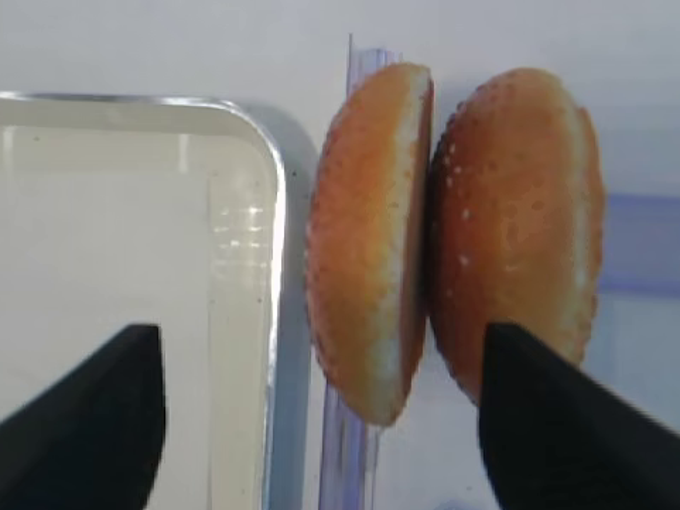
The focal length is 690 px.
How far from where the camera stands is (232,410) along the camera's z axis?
26.4 centimetres

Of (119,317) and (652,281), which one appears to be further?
(119,317)

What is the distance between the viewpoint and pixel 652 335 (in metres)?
0.240

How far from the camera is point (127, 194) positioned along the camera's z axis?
265 millimetres

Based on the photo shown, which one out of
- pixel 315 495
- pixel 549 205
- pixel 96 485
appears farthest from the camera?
pixel 315 495

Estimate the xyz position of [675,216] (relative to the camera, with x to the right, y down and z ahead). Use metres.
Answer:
(0.112, -0.013, 0.236)

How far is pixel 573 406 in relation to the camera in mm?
90

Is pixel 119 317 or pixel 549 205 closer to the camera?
pixel 549 205

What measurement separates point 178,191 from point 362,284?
136 mm

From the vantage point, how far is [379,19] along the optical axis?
9.73 inches

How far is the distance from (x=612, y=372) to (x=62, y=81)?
0.756 feet

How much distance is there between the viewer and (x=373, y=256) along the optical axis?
14.6cm

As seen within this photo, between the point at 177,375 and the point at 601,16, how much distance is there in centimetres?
20.0

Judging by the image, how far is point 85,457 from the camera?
8.7cm

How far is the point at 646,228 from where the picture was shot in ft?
0.780

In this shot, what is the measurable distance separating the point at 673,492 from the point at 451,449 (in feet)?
0.624

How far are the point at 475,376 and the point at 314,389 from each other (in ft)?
0.331

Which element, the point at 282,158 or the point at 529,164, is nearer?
the point at 529,164

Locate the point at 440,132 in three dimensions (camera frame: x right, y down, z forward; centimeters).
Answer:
(3.6, -4.4, 24.8)

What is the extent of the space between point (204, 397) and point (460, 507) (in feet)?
0.336

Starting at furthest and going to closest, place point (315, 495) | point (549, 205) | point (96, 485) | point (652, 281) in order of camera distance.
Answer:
point (315, 495) > point (652, 281) > point (549, 205) > point (96, 485)

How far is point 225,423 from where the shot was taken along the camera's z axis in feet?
0.869

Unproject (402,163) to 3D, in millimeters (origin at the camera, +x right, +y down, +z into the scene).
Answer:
(13, -20, 149)
